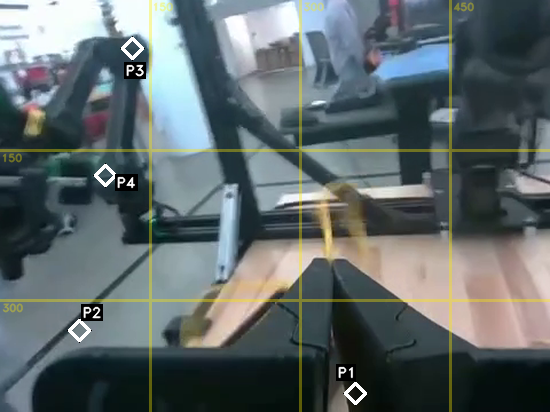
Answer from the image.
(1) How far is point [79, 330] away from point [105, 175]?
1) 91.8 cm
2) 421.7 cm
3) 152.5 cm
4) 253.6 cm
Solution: 3
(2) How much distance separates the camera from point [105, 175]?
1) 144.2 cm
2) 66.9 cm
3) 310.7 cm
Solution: 2
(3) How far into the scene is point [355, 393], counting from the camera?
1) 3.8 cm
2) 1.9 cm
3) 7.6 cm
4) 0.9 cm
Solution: 3
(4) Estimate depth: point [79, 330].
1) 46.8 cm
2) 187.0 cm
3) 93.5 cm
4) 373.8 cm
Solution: 2
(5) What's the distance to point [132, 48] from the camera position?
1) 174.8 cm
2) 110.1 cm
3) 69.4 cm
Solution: 3
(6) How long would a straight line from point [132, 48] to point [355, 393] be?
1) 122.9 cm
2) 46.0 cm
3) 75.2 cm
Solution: 3
